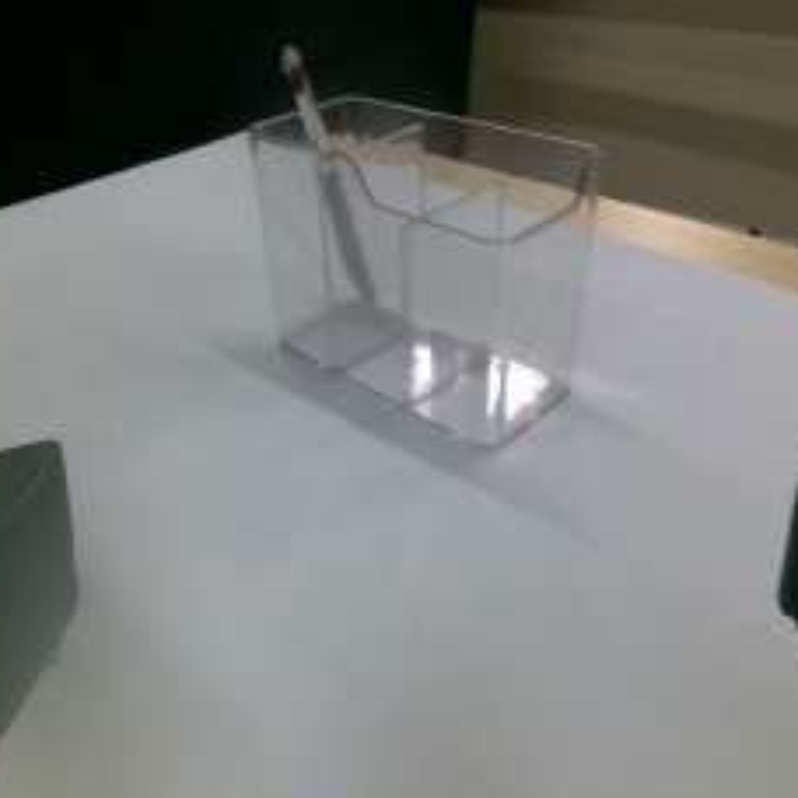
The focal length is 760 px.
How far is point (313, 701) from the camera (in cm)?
20.7
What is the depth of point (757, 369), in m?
0.32
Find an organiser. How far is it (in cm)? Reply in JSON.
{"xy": [460, 201], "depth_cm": 29.7}
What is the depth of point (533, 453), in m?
0.29
